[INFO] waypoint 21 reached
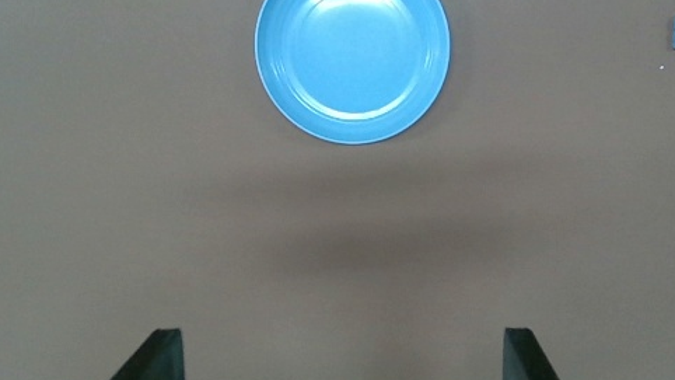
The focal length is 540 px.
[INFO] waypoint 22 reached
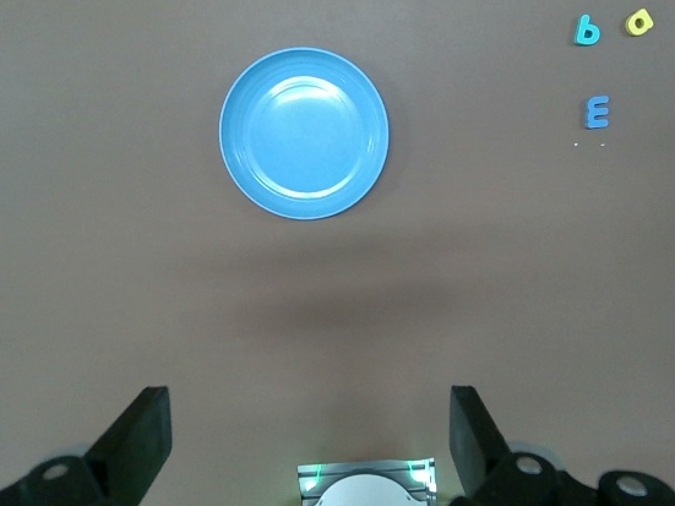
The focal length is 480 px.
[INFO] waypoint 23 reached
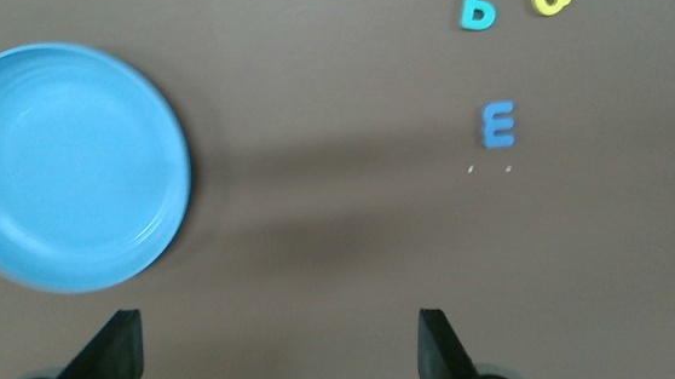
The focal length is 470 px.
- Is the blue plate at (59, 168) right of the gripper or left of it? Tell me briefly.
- Left for the blue plate at (59, 168).
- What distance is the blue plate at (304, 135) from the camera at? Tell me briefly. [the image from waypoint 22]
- Close to 56.9 cm.
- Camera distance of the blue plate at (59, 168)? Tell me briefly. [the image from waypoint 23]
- Depth: 38.0 cm.
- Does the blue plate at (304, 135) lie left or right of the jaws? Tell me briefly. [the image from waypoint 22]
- Left, no doubt.
